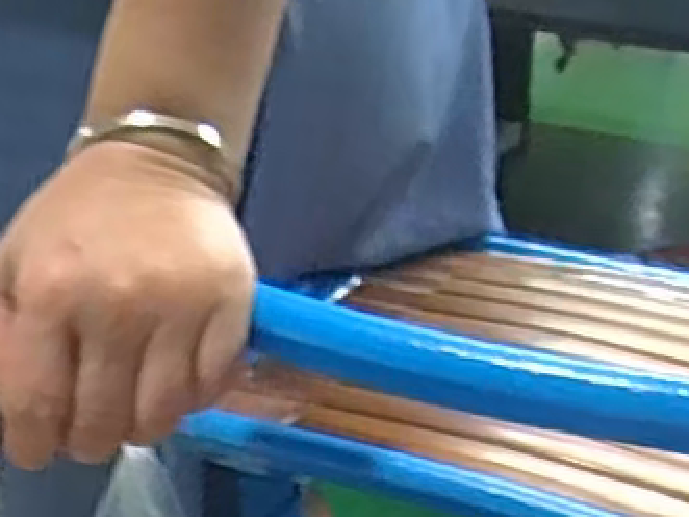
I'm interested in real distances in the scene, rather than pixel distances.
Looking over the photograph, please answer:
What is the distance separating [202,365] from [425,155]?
0.320 metres

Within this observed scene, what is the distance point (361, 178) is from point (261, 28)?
0.672 ft

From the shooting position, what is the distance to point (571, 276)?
682 mm

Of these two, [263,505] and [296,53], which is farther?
[263,505]

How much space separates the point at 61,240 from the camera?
367 millimetres

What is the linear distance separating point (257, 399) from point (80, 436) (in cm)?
18.0

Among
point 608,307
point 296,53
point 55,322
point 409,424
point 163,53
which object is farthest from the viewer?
point 608,307

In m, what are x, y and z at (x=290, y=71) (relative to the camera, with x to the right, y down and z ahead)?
(-0.026, -0.090, 0.576)

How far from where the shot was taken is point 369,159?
2.061 ft

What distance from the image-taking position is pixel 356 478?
488mm

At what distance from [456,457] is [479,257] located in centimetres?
21.5

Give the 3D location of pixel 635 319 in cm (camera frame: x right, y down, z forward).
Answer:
(15.8, 3.3, 62.2)

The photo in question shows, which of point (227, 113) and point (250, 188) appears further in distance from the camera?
point (250, 188)

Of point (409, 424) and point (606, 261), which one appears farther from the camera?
point (606, 261)

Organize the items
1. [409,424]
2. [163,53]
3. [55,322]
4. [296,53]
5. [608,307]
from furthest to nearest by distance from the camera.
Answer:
1. [608,307]
2. [296,53]
3. [409,424]
4. [163,53]
5. [55,322]

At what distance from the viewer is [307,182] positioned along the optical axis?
0.609m

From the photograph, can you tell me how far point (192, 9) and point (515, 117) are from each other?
85.05 inches

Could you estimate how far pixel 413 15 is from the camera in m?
0.618

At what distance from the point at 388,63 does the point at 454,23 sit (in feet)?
0.268

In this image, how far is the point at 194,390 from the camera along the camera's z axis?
14.50 inches

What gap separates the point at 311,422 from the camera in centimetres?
52.0

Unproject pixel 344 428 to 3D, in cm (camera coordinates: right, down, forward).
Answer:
(0.0, 7.6, 51.7)

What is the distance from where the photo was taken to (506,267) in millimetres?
688
